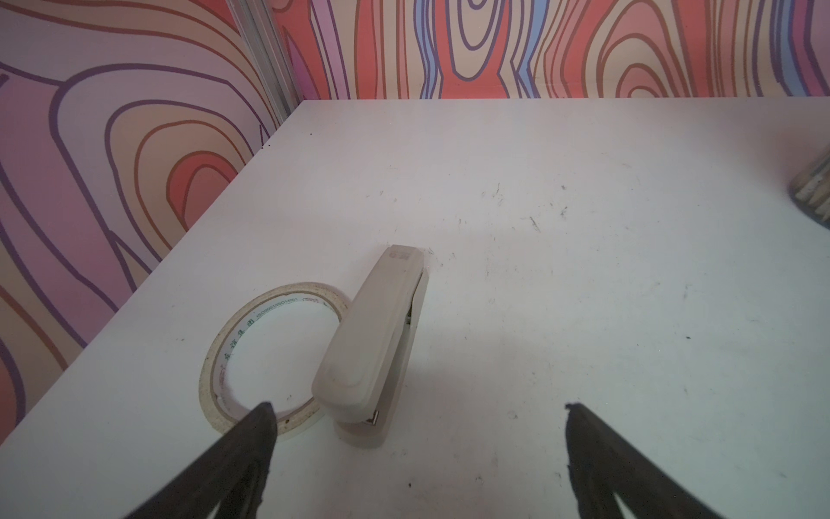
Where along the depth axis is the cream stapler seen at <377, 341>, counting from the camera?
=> 5.5 in.
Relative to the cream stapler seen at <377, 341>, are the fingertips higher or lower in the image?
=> Lower.
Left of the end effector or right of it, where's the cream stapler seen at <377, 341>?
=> Left.
